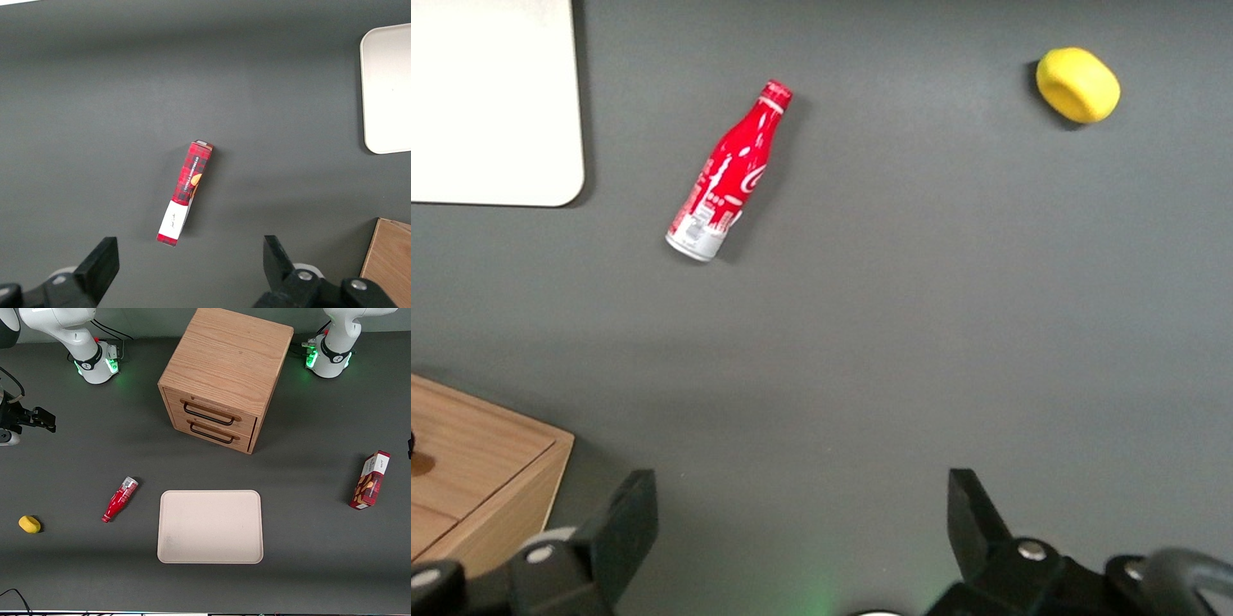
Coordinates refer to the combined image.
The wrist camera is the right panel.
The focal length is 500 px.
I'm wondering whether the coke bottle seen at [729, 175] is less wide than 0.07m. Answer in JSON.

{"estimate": true}

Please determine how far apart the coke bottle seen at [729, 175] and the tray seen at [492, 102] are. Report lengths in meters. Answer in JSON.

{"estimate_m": 0.260}

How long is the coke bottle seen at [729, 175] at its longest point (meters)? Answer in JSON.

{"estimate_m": 0.189}

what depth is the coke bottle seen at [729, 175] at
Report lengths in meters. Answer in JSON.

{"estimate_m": 0.475}

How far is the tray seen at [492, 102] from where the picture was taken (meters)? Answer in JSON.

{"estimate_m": 0.499}

